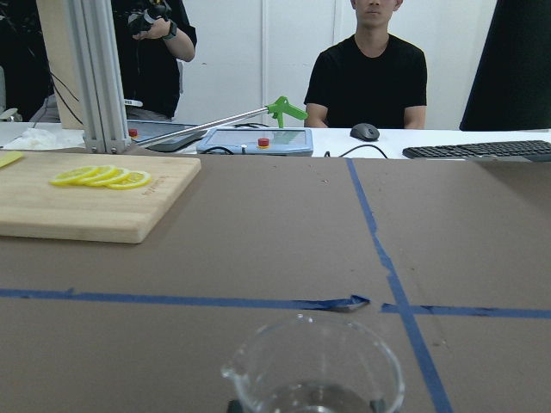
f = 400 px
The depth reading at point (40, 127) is 1.315 m.
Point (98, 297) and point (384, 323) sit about 0.223 m from each other.
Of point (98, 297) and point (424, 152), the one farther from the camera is point (424, 152).
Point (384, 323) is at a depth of 0.293 m.
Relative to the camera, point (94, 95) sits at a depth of 0.619 m.
